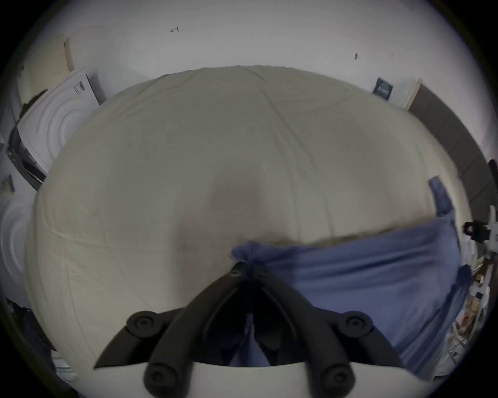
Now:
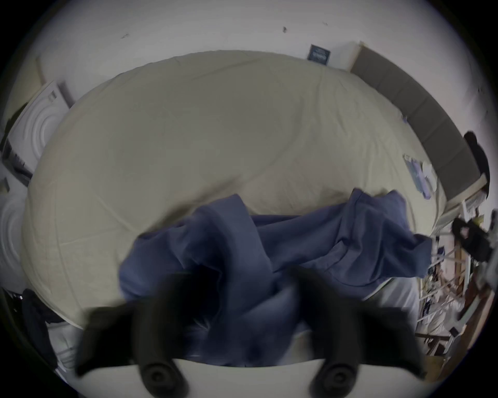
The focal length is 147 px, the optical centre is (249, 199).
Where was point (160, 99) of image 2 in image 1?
[303, 181]
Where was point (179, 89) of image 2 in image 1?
[325, 169]
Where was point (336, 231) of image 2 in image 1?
moved
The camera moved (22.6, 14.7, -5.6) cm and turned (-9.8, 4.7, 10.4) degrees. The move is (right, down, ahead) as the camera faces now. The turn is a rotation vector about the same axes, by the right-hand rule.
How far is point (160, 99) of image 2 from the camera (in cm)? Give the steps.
Same point in image 1: (303, 181)
Lens distortion: too large to triangulate
Estimated depth ≈ 22.2 cm
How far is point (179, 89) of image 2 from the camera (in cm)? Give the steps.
Same point in image 1: (325, 169)
Lens distortion: too large to triangulate
Estimated depth ≈ 23.4 cm
